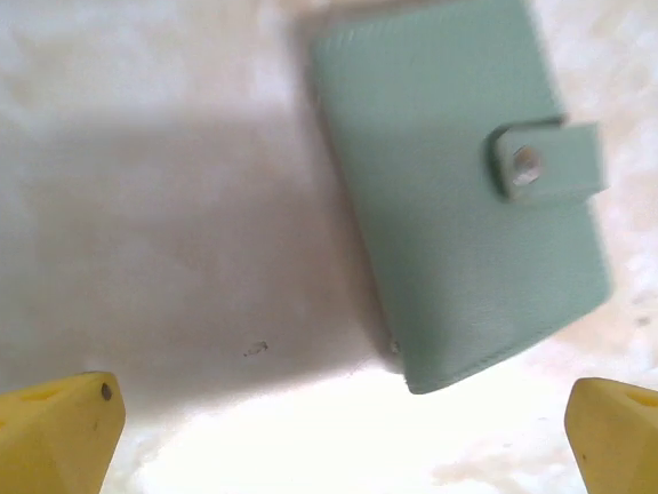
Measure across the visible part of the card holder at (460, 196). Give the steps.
Physical span ≈ 7.9 cm
Opposite edges: (354, 210), (597, 132)
Span in pixels = √((597 - 354)² + (210 - 132)²) = 255 px
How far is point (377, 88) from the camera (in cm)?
12.2
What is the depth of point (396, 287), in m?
0.128
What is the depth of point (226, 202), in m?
0.129
